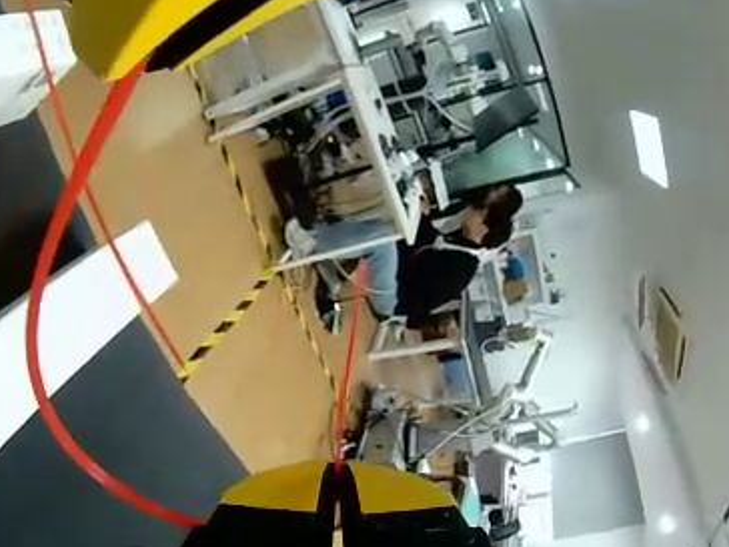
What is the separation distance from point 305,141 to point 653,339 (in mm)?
3785

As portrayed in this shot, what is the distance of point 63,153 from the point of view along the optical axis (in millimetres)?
1059

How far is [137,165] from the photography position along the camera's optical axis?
1371 mm

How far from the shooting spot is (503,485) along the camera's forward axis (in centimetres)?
449.3

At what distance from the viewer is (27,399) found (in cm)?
19.4

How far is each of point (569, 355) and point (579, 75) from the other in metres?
3.34

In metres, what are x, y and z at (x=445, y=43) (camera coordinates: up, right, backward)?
(1.562, 0.570, -2.537)

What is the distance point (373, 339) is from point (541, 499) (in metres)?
3.60

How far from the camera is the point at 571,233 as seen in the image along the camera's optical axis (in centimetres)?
426.2

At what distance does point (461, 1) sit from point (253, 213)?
15.006 feet

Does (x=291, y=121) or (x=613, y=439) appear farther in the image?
(x=613, y=439)

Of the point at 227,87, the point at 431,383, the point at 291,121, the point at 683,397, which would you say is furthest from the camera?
the point at 431,383

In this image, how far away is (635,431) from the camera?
428.0 cm

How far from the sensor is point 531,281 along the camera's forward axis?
14.495ft

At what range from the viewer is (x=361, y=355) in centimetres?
294.5

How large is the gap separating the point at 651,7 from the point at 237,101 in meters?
2.72

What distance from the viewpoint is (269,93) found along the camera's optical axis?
5.778 feet

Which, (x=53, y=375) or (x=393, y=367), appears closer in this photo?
(x=53, y=375)

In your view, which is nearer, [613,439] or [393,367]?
[393,367]

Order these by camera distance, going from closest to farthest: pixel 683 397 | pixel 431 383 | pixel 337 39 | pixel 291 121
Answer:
pixel 337 39 → pixel 291 121 → pixel 683 397 → pixel 431 383

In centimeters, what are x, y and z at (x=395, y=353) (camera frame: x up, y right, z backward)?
(-56.7, 22.3, -296.2)

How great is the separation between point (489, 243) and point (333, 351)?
1.13 meters

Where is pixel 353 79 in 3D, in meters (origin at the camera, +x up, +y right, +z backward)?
(0.788, -0.037, -1.590)
